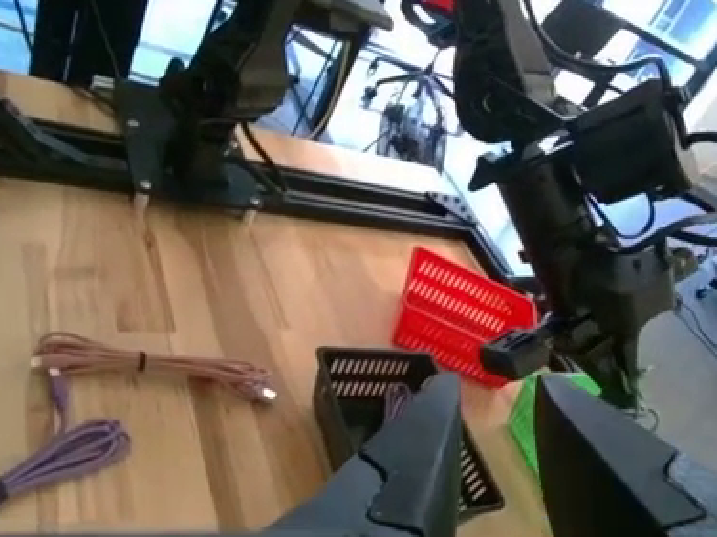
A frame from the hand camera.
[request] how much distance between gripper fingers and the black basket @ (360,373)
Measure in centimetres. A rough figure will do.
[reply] 43 cm.
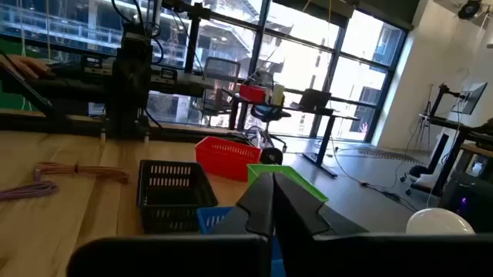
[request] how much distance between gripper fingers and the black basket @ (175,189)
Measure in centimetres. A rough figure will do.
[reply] 43 cm.
